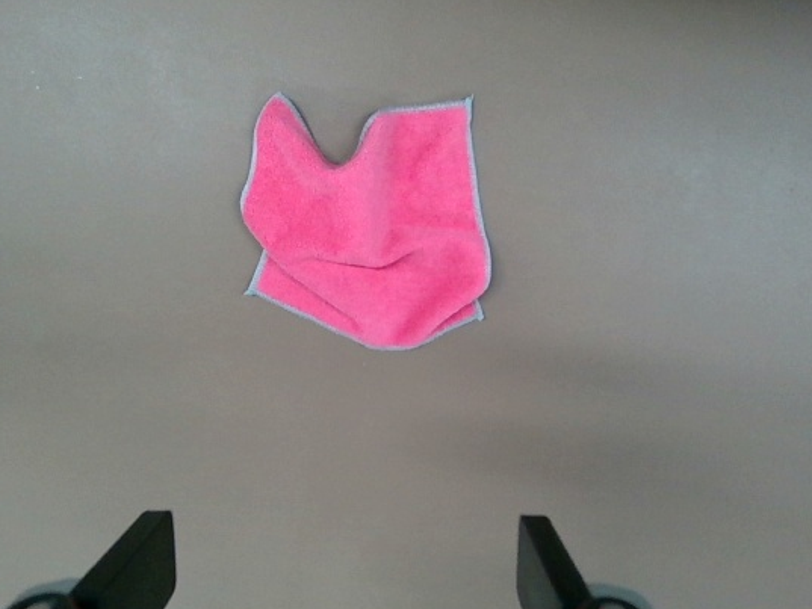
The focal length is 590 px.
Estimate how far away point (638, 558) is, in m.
0.600
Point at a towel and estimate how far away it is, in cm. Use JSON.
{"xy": [375, 242], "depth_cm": 51.7}
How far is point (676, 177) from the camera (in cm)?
52.4
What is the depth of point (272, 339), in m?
0.554
